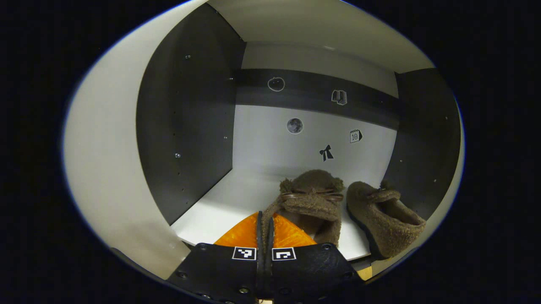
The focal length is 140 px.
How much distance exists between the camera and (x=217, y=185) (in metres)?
0.283

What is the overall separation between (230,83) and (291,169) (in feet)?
0.935

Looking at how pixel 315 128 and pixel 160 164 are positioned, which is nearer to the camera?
pixel 160 164

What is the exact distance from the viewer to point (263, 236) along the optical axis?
3.61 inches

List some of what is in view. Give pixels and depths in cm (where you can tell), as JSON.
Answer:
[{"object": "fuzzy brown shoe", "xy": [312, 198]}, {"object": "white shelf", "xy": [236, 198], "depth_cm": 24.6}]

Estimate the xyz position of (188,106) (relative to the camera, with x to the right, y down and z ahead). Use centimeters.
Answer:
(-11.4, -7.6, 15.5)

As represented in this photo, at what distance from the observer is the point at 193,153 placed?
192 mm

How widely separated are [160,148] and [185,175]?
0.072 meters

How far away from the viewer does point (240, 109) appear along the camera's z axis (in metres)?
0.317

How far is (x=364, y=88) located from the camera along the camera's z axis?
0.257 meters

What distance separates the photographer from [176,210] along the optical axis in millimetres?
152

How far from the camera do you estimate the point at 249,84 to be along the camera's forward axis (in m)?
0.293

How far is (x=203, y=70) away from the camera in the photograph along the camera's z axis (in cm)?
15.6

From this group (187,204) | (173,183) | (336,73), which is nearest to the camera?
(173,183)

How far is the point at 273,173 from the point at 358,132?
10.31 inches

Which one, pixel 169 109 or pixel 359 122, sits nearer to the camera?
pixel 169 109

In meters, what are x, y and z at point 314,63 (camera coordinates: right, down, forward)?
(0.114, -0.263, 0.256)

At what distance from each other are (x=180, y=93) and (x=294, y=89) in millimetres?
250
